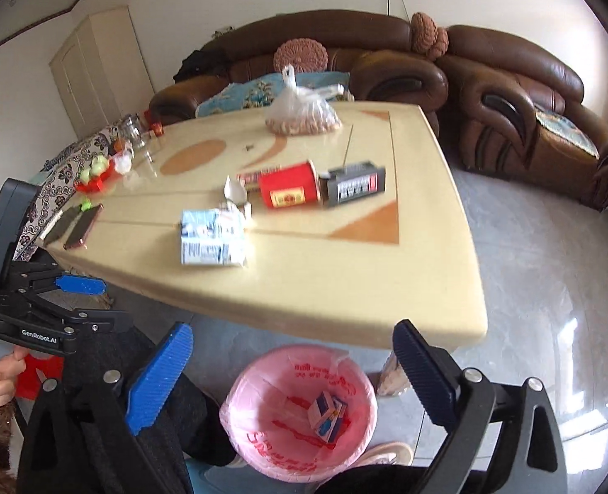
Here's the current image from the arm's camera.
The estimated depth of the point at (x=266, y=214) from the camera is 40cm.
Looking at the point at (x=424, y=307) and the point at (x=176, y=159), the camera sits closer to the point at (x=424, y=307).
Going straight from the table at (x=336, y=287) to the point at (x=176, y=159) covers 62cm.
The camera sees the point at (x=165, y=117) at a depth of 144cm.
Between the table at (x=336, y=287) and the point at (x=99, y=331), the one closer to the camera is the point at (x=99, y=331).
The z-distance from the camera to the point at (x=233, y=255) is 31cm.
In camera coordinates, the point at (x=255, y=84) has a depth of 129cm.
